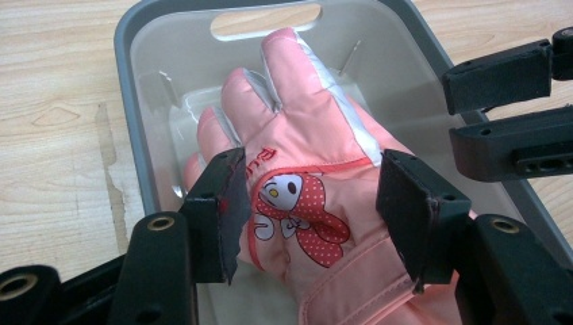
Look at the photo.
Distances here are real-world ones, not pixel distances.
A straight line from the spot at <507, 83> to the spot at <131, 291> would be 160 mm long.
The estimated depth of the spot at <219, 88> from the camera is 250 mm.
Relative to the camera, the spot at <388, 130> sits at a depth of 254 mm.
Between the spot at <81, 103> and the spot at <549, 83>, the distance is 295 mm.
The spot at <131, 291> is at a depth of 50 mm.
